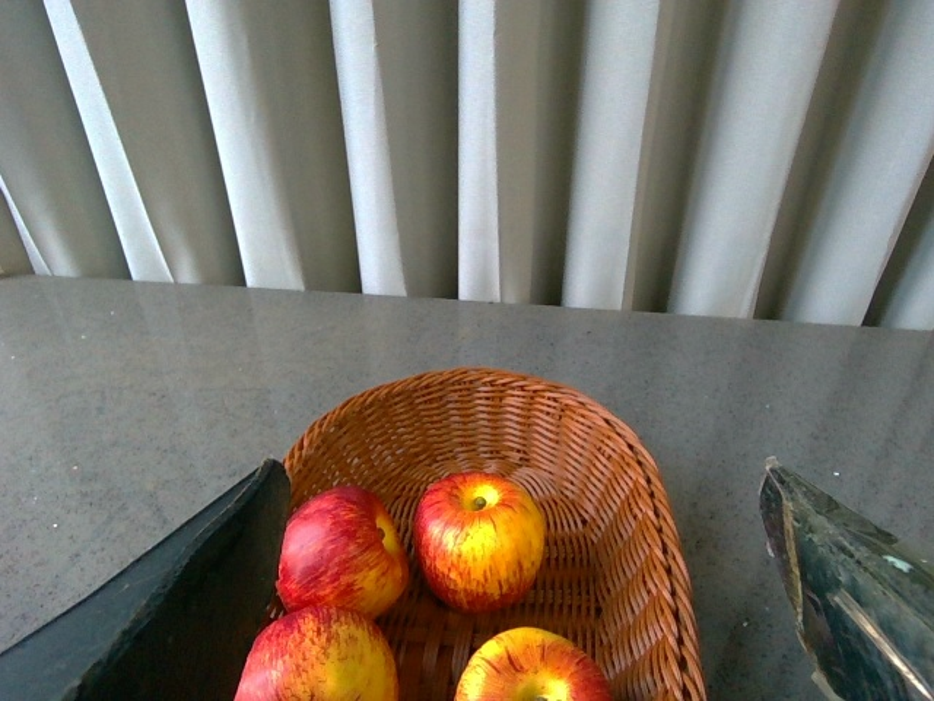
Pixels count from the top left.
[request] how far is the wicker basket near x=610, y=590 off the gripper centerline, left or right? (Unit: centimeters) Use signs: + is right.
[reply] 7.2
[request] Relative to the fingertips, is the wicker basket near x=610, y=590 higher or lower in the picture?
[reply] lower
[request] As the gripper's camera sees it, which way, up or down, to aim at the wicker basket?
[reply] down
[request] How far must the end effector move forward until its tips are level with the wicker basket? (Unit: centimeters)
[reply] 13.8
